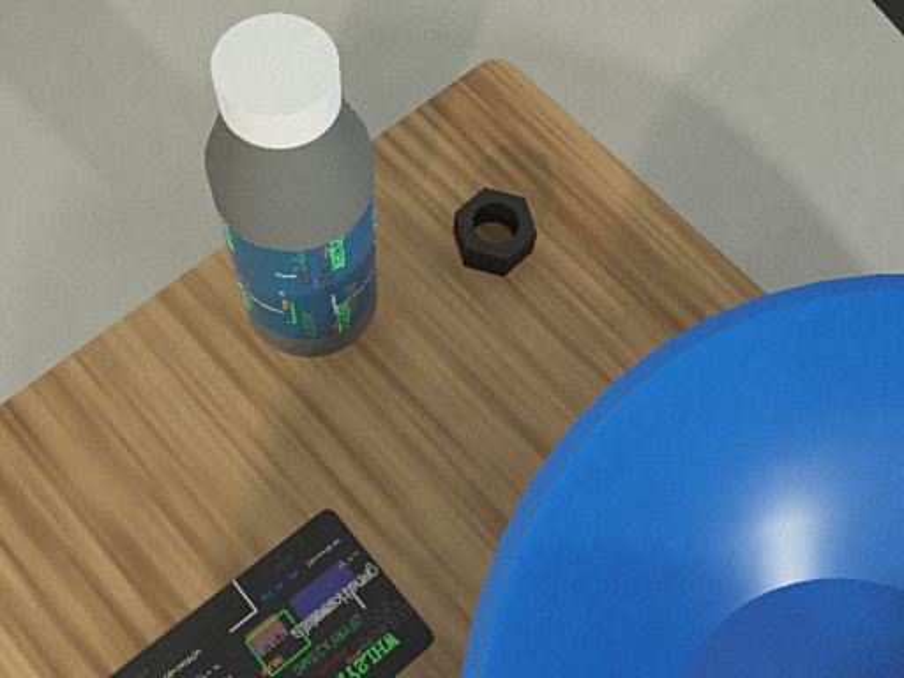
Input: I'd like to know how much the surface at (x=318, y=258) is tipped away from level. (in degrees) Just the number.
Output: 90
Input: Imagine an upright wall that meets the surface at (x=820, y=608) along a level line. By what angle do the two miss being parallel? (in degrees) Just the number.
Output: 90
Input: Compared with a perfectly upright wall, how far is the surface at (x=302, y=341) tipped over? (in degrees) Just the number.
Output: 1
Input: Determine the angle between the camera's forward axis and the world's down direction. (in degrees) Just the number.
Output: 24
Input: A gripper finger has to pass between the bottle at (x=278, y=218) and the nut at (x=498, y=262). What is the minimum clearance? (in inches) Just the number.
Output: 1.2
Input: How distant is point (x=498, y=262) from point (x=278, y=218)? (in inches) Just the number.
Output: 4.3
